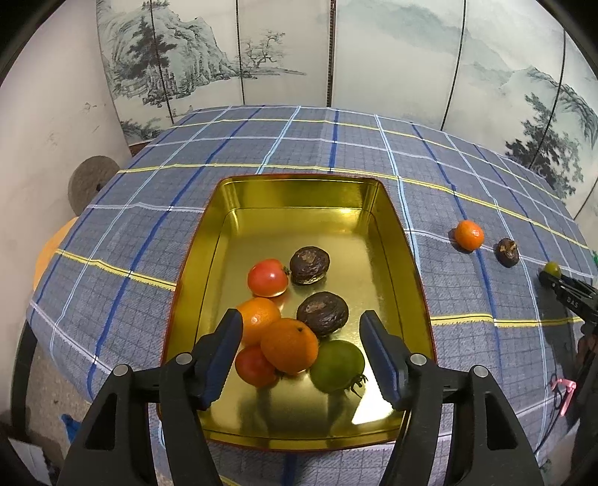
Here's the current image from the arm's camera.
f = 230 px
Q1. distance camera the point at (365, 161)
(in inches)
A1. approx. 14 inches

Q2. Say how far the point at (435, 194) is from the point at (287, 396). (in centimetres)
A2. approx. 33 centimetres

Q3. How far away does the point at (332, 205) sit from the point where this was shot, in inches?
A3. approx. 10 inches

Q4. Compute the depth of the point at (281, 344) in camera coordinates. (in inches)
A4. approx. 5 inches

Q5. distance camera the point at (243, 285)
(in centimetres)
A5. approx. 21 centimetres

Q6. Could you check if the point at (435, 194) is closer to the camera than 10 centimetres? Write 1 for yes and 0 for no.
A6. 0

